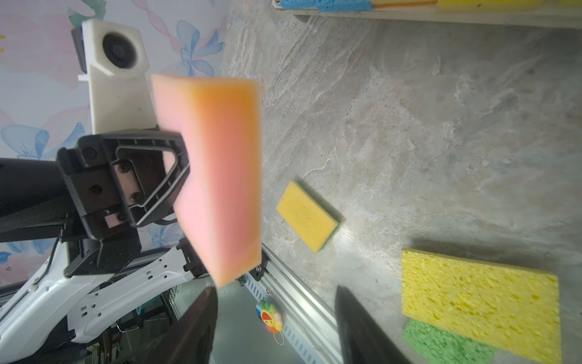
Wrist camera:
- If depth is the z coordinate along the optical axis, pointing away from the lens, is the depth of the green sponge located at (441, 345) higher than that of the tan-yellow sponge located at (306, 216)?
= no
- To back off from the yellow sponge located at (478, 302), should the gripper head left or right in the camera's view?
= left
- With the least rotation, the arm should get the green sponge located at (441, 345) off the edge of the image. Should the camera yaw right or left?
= left
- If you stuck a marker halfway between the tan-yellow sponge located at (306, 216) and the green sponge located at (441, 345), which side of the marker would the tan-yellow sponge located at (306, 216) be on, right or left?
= left
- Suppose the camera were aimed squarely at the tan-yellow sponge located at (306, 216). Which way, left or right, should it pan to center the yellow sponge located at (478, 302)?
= right
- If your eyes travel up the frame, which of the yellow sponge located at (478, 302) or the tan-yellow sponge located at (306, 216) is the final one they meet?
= the tan-yellow sponge
